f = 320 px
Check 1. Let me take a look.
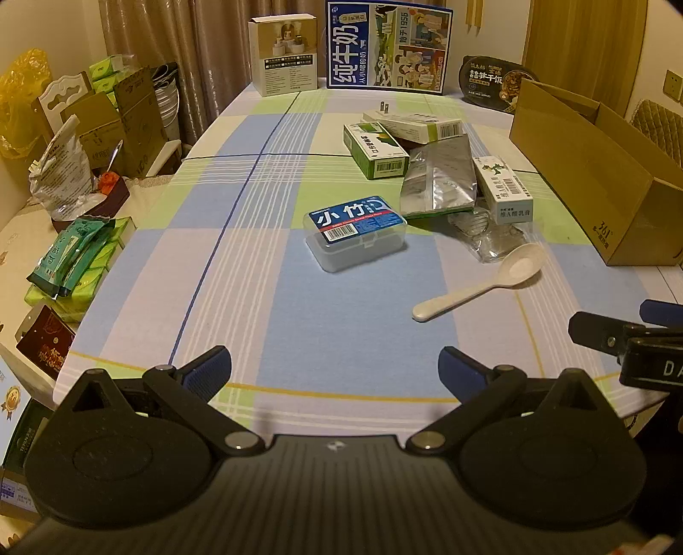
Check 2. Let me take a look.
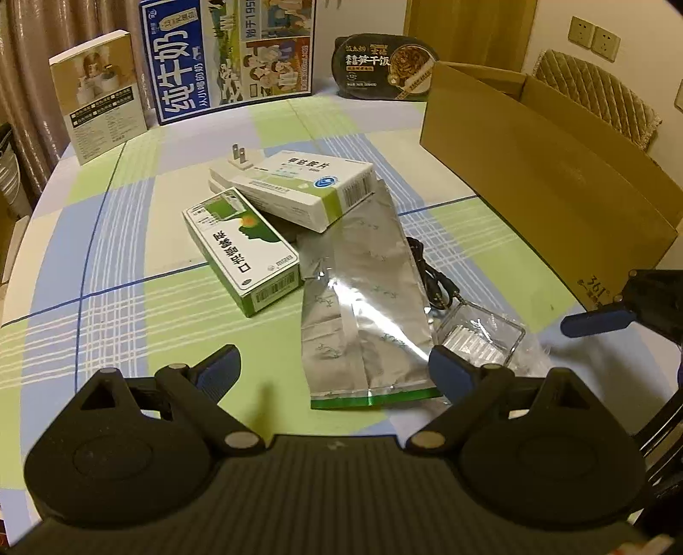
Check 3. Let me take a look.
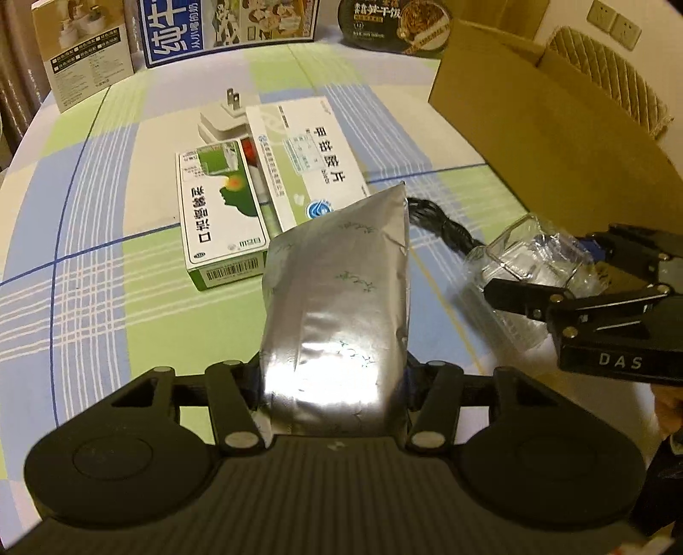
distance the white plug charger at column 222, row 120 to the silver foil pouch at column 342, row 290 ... 221mm
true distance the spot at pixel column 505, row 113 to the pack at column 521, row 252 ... 190mm
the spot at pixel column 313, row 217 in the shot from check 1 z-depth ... 279mm
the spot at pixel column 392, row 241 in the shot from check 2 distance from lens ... 218mm
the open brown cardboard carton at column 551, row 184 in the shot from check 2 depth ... 244mm
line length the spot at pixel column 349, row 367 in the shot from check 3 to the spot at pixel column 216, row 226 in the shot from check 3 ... 134mm
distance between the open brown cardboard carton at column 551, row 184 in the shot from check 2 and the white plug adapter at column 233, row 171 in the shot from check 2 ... 314mm
